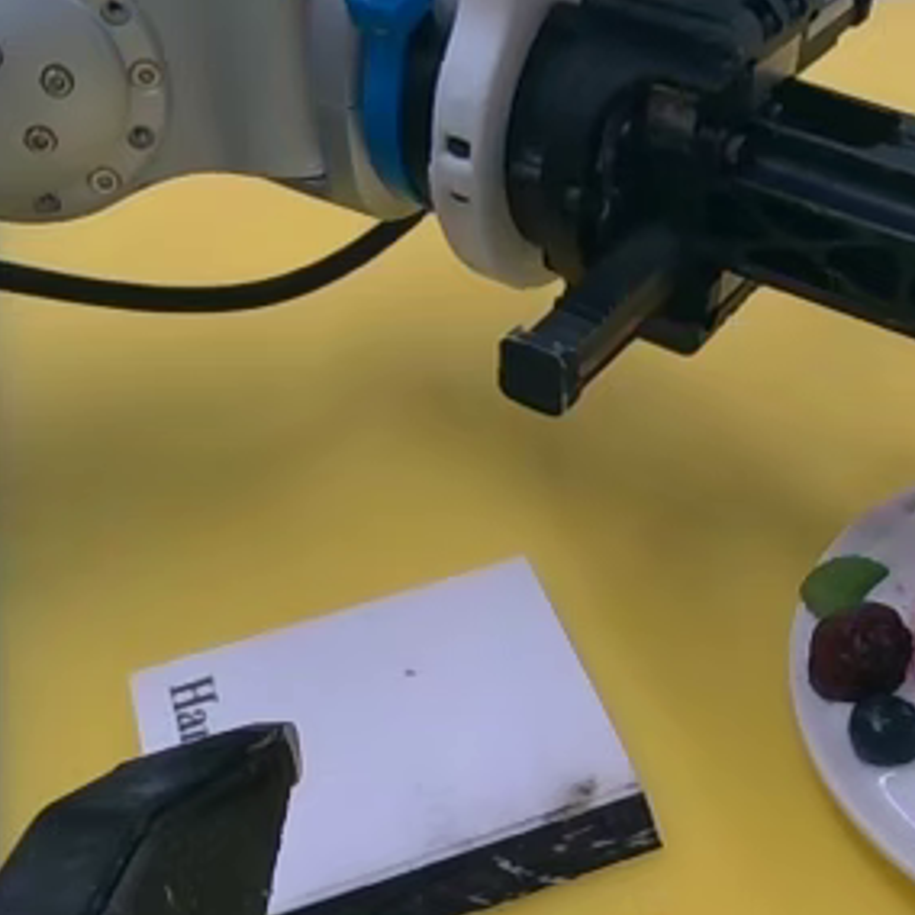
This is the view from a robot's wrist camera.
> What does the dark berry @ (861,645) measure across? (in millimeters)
About 19 mm.
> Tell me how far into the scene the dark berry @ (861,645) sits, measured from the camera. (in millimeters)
About 236 mm.
